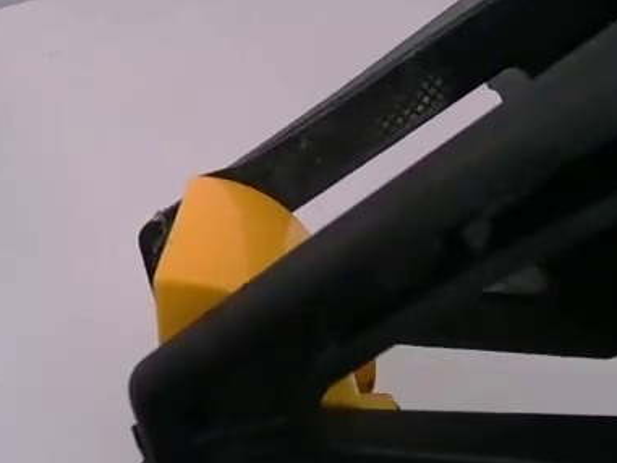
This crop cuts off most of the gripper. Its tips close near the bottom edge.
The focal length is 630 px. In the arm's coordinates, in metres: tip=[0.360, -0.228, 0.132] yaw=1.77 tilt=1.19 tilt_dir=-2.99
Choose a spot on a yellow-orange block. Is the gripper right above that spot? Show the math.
Yellow-orange block: pixel (221, 243)
Going straight down, the gripper lands at: (292, 441)
Offset right in the picture ≈ -0.012 m
Offset up in the picture ≈ 0.010 m
Picture right, in the arm's axes = (cos(yaw), sin(yaw)) = (cos(1.77), sin(1.77)) = (-0.198, 0.980)
Picture up, in the arm's axes = (-sin(yaw), cos(yaw)) = (-0.980, -0.198)
Move = offset right × picture right + offset up × picture up = -0.012 × (-0.198, 0.980) + 0.010 × (-0.980, -0.198) = (-0.007, -0.014) m
New position = tip + move = (0.360, -0.228) + (-0.007, -0.014) = (0.353, -0.242) m
Length of the move = √((-0.007)² + (-0.014)²) = 0.016 m
Lined up (within 0.02 m)? 0.016 < 0.02, so yes
